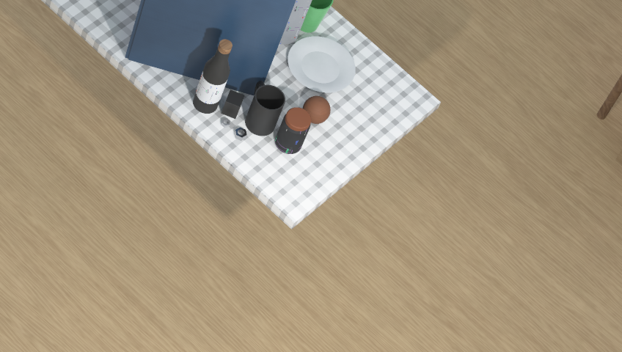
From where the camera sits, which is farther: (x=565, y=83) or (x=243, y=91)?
(x=565, y=83)

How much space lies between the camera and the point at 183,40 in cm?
460.7

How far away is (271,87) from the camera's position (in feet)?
15.180

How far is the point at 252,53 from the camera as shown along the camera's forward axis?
4.604m

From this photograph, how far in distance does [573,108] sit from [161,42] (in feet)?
5.469

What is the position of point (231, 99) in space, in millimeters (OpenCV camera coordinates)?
(-186, -179, 4643)

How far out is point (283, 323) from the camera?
519.9 cm

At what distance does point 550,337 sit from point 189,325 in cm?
99.6

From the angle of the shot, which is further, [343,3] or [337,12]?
[343,3]

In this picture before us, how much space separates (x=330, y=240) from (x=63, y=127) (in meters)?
0.782

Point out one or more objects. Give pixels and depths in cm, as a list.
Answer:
- jar (293, 130): 458.3 cm
- block (232, 104): 463.6 cm

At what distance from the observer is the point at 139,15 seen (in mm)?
4563

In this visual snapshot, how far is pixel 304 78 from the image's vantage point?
15.686 ft

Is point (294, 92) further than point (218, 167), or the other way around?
point (218, 167)

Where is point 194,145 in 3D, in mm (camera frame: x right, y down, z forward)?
(-318, -83, 5443)

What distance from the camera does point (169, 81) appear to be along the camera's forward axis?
15.391 ft

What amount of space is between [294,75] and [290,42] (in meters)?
0.106

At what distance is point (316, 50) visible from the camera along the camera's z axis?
4846 mm
